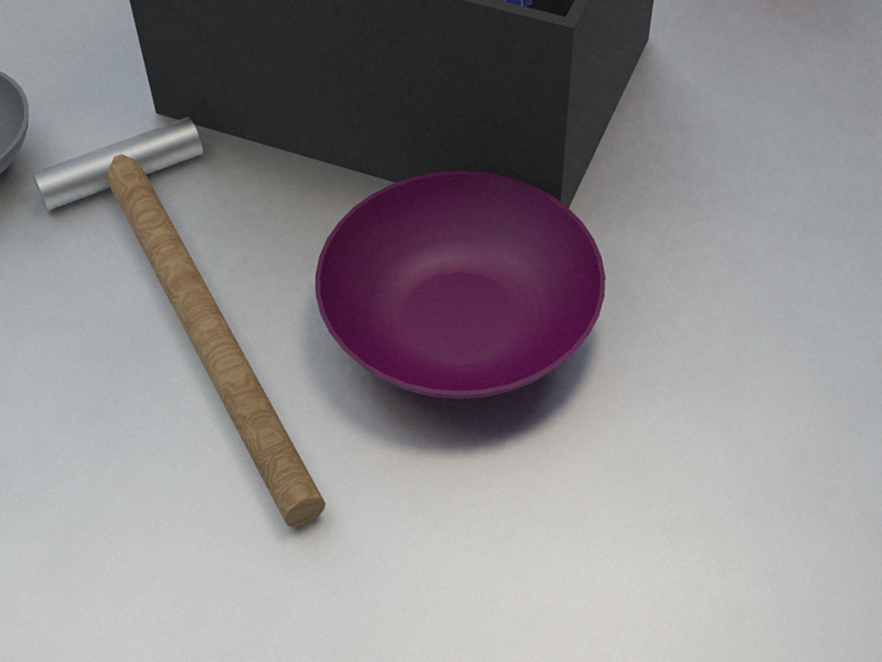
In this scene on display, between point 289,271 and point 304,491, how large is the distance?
0.598 ft

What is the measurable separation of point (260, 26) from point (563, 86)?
0.20m

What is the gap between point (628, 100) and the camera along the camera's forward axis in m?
1.01

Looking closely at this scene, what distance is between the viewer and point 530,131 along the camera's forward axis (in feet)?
2.89

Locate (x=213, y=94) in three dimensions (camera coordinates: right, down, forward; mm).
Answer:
(-154, -160, 972)

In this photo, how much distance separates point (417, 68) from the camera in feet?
2.88

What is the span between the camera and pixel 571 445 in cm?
83.8

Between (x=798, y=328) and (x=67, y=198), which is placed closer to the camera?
(x=798, y=328)

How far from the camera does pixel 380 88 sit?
0.90 m

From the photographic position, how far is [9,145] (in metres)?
0.98

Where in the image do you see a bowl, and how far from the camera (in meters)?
(460, 284), 0.908 meters

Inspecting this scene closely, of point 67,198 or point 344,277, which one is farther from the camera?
point 67,198

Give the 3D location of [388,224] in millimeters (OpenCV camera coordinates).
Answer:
(-34, -67, 911)

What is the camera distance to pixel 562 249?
896 mm

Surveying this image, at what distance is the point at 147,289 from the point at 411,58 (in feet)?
0.73

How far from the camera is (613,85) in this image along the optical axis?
3.196ft

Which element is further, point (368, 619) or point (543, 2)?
point (543, 2)

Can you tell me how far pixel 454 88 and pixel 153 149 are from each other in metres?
0.22
